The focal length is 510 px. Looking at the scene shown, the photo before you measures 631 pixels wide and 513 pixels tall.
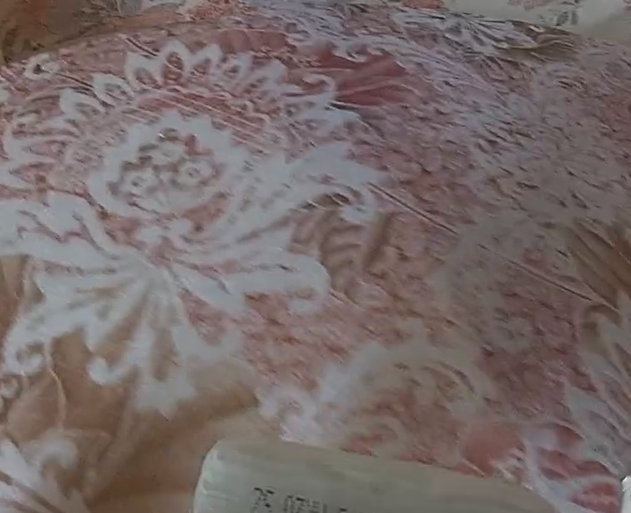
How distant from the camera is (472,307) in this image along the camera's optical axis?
19.4 cm

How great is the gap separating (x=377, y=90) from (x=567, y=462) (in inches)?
8.15

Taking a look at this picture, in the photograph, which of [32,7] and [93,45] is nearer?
[93,45]

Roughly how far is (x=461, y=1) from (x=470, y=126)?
432 millimetres

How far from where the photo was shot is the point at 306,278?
0.622 ft

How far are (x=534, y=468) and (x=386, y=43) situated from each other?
262 mm

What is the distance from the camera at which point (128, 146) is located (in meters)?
0.219

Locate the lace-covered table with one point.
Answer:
(159,251)

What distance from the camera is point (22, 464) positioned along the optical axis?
0.134 m

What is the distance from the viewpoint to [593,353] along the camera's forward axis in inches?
7.52

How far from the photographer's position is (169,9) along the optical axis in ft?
1.566

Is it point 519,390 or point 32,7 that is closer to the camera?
point 519,390

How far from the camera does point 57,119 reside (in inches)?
8.90

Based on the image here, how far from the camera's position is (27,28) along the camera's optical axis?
42.5cm

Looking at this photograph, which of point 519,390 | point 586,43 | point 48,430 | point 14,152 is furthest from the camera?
point 586,43

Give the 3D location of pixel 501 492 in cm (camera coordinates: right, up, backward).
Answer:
(2.8, -3.4, -6.7)

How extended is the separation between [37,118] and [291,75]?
13.3 centimetres

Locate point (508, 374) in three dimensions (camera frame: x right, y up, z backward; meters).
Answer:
(0.072, -0.042, -0.178)
